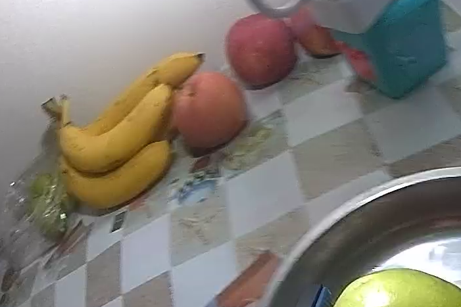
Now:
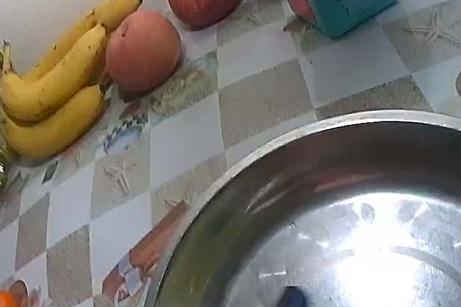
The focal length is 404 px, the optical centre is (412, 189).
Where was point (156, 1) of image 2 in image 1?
[215, 61]
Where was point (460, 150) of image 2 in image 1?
out of view
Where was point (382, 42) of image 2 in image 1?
[439, 101]
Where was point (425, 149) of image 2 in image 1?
out of view
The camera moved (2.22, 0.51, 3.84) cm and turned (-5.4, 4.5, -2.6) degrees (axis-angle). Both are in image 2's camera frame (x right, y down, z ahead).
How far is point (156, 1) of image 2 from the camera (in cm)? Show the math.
In image 1: (215, 61)
Lens distortion: too large to triangulate
Estimated depth ≈ 34.4 cm
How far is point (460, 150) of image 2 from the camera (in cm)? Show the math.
In image 1: out of view, so can't triangulate
Estimated depth ≈ 19.5 cm
